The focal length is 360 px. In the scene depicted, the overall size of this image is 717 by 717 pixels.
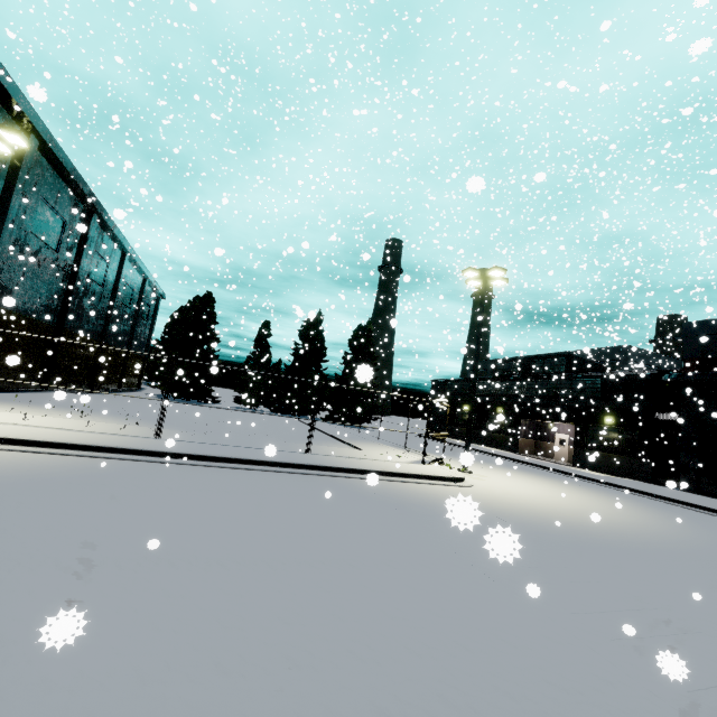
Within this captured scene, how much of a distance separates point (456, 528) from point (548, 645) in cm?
418

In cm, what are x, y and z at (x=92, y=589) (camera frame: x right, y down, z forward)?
(-299, 260, 404)

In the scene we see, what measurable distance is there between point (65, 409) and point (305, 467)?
14800 mm

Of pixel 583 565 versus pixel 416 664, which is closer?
pixel 416 664

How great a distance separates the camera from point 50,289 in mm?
26828

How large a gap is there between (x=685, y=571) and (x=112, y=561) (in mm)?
10822

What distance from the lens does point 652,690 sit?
3732mm

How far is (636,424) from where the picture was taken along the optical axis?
25.7m

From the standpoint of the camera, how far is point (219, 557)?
525 cm

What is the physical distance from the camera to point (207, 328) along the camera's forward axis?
158ft

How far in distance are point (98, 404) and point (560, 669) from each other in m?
27.1

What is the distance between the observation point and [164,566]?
4.76m

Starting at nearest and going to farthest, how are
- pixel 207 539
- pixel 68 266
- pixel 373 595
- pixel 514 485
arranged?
pixel 373 595 → pixel 207 539 → pixel 514 485 → pixel 68 266

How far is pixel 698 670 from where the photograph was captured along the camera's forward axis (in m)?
4.21

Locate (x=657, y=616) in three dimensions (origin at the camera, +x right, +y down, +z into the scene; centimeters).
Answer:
(451, 390, 542)

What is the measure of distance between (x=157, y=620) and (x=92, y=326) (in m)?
40.4

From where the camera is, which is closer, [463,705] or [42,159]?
[463,705]

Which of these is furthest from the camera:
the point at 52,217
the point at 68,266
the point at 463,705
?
the point at 68,266

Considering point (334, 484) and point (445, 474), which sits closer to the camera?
point (334, 484)

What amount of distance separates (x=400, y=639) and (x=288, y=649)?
1.25m

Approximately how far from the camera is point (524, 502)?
1262cm

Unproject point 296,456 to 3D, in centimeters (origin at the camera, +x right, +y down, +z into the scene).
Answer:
(-235, 371, 1357)

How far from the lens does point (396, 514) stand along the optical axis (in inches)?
345
